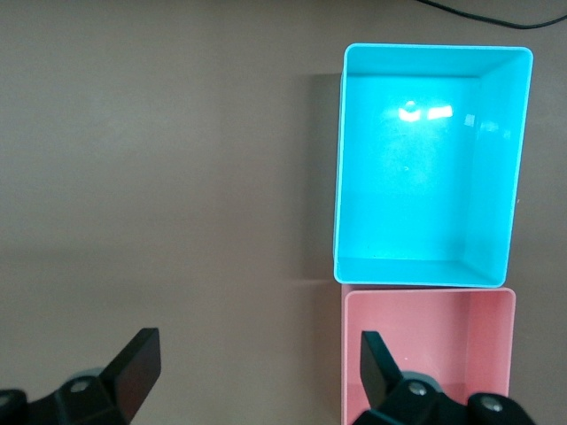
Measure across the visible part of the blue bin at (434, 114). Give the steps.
True span ~ 32.0 cm
Opposite edges: (426, 285), (437, 46)
Span in the image = sqrt((437 - 426)**2 + (285 - 46)**2) = 239 px
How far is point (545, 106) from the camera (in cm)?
53.4
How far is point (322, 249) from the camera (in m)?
0.575
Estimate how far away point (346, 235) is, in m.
0.572
